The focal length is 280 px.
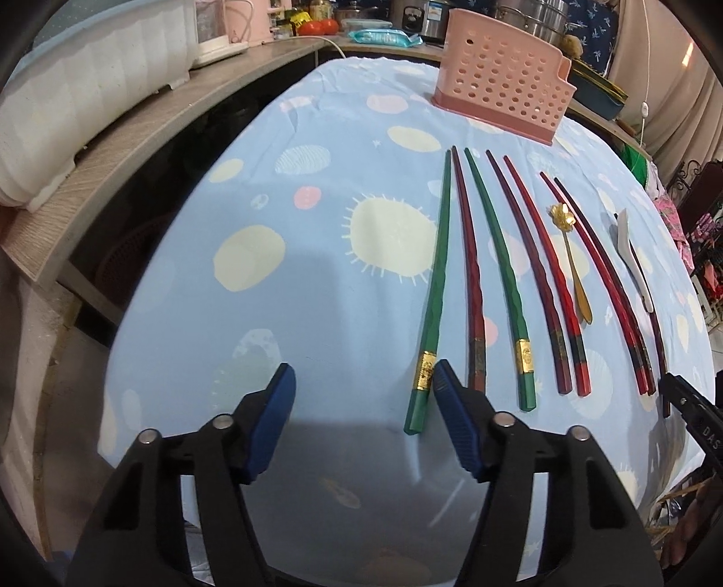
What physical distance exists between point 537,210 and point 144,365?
1.021 ft

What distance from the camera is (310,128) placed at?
23.8cm

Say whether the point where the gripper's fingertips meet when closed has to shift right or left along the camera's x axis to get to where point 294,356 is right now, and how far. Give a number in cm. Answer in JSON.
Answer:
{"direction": "left", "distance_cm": 3.2}

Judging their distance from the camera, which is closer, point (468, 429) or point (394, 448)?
point (468, 429)

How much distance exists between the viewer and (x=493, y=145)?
0.248 metres

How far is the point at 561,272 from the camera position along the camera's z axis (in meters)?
0.162

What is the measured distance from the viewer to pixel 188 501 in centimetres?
8.6

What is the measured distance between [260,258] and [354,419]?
104 millimetres

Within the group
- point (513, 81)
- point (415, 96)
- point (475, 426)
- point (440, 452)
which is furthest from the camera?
point (415, 96)

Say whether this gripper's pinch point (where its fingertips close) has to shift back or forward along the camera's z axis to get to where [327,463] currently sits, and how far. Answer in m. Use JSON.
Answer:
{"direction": "back", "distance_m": 0.026}

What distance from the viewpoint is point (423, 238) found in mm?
171

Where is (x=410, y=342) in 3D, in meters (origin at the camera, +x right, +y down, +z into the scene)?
(0.024, 0.025, 0.136)

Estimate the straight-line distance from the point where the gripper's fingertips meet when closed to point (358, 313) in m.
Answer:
0.027

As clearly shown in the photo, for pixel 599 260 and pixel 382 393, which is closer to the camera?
pixel 382 393

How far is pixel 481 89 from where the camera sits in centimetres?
24.7

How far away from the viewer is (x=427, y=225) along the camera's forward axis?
0.177 m

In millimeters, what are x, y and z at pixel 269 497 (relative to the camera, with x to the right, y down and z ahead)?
(-41, 90, 93)

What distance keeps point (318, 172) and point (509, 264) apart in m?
0.154

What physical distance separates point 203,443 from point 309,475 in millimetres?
57

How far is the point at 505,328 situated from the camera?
0.143 meters

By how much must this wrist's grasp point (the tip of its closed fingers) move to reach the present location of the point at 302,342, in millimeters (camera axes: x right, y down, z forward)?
(-29, -10, 2)

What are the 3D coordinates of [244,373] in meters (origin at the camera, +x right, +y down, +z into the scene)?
(-0.057, 0.039, 0.122)

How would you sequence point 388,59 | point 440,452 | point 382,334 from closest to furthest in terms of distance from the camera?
point 440,452
point 382,334
point 388,59

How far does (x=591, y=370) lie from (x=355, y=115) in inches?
12.33

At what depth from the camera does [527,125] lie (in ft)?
0.897

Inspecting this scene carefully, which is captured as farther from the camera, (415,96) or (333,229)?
(415,96)

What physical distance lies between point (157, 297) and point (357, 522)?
16.8 cm
